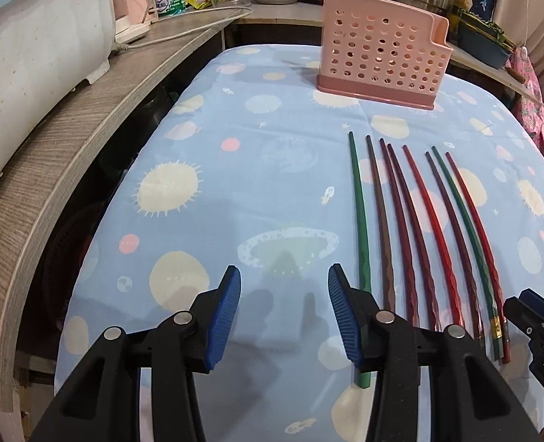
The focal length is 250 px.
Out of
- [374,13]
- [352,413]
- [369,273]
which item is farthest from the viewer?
[374,13]

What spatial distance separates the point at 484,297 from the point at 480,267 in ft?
0.09

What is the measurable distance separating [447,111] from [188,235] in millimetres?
400

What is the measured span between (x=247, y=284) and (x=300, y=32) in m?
0.63

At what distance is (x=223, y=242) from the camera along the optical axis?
0.18m

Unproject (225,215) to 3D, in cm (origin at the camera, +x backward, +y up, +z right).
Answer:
(-19.6, 0.4, -3.8)

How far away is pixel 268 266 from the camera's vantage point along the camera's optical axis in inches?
6.83

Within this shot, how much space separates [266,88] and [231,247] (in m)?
0.24

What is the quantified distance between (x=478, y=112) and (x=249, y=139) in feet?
1.37

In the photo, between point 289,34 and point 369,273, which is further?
point 289,34

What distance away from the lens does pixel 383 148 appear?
9.18 inches

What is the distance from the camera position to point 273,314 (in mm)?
156

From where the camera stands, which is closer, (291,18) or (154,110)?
(154,110)

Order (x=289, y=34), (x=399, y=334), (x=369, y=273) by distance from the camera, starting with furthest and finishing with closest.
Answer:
(x=289, y=34)
(x=369, y=273)
(x=399, y=334)

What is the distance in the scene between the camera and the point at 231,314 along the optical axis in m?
0.10

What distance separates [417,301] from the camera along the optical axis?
15.1cm

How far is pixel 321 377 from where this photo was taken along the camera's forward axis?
13.2 cm

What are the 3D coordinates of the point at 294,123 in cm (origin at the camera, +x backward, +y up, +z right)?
(-25.9, 10.8, 2.5)

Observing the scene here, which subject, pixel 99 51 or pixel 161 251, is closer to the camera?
pixel 161 251

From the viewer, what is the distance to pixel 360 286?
0.535 ft

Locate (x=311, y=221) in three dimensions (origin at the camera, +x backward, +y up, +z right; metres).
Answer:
(-0.192, 0.000, 0.031)

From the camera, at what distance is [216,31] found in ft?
1.15

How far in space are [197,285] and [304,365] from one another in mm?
90
